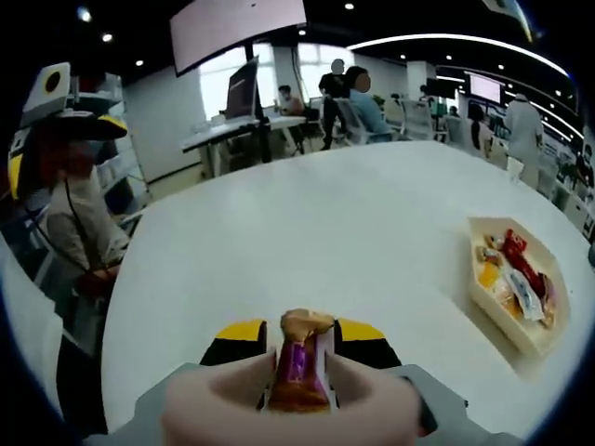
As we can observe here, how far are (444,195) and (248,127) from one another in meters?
0.56

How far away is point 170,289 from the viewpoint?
7.11 inches

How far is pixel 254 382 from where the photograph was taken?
0.202 ft

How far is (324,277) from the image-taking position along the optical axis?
0.18 metres

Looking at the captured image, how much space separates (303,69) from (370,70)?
6.031 ft

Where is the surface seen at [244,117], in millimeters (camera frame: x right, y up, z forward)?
(-197, 390, 583)

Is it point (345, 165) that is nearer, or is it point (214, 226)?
point (214, 226)

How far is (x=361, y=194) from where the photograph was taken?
31.0 centimetres

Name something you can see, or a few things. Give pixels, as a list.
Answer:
- wall screen (237,28)

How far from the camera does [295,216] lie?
0.897ft

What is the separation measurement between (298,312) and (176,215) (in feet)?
1.03

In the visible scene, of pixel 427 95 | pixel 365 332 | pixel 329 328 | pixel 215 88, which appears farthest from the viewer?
pixel 215 88

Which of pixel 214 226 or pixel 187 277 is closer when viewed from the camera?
pixel 187 277

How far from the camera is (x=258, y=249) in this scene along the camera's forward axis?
0.23 metres

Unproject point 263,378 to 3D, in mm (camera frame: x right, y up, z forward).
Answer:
(-17, -68, 70)

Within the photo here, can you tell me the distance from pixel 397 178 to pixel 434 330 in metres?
0.32

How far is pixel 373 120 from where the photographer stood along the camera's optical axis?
1.40 metres

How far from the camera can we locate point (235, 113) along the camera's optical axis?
0.65m
